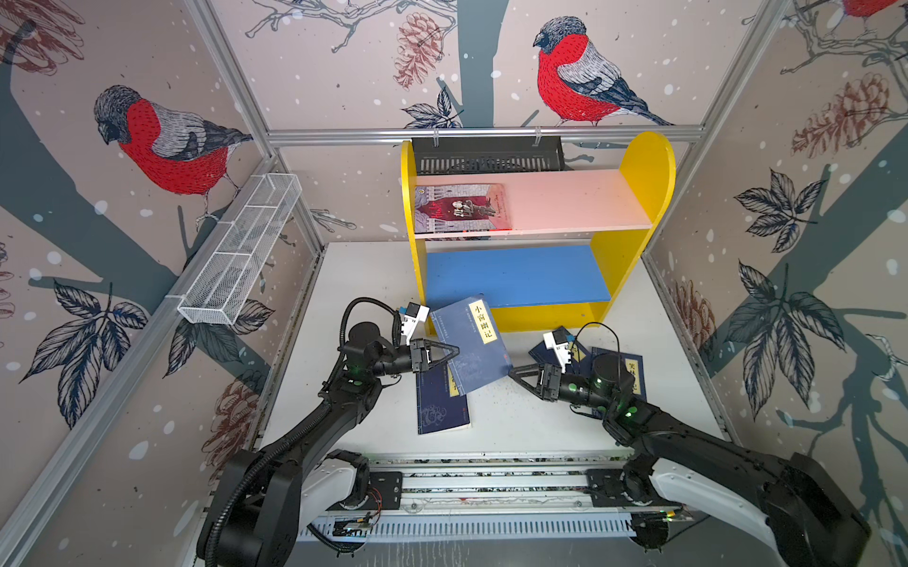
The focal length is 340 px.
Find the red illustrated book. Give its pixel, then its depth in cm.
(439, 209), 71.7 cm
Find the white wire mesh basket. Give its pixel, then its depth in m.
(255, 222), 0.854 m
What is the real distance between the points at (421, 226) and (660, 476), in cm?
63.7
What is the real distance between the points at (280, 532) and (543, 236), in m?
1.083
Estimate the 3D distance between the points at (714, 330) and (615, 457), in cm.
44.2
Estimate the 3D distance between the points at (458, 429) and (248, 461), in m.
0.483
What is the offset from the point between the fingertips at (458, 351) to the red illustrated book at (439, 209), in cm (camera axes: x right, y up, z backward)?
-3.9, 30.1, 1.6
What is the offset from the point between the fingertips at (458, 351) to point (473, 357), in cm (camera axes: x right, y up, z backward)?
3.3, -1.4, 0.2
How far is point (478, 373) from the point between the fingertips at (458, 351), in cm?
6.2
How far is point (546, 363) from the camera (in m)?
0.661
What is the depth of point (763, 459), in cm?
46.6
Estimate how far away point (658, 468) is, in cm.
62.9
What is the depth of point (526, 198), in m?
0.756
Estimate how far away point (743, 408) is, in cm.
83.5
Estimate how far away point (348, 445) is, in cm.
80.6
